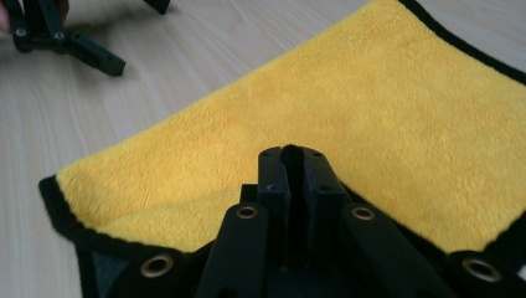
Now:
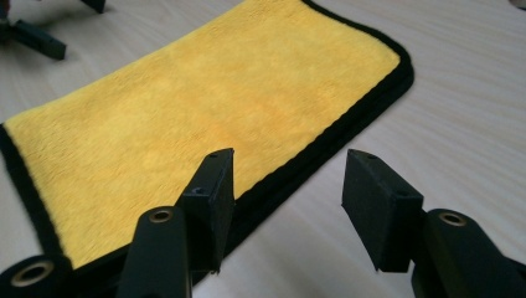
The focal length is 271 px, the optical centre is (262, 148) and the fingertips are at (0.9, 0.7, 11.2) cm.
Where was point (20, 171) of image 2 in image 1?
[72, 228]
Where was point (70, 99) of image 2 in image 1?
[129, 149]
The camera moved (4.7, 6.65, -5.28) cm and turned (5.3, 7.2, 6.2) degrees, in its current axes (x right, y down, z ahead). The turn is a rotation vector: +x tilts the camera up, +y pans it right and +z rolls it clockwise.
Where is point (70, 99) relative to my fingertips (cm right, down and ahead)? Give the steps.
In image 1: (129, 149)
Lens distortion: small
Without the rotation = (129, 149) rotated by (-5.3, -7.2, -6.2) degrees = (85, 193)
Disparity in y = 193 - 99 = 94 px
Pixels from centre = 193 - 148 = 45 px
Depth = (focal length * move down - pixels from centre * move ahead) / disparity = (271 * 6.65 - 45 * (-5.28)) / 94 = (1802.15 - (-237.6)) / 94 = 2039.75 / 94 = 21.7 cm
Right of the camera ~ -15.6 cm
Down from the camera ~ -4.0 cm
Offset = (right, down, depth) - fingertips = (-15.6, -4.0, 21.7) - (0.9, 0.7, 11.2) = (-16.5, -4.7, 10.5) cm
Between the fingers? no
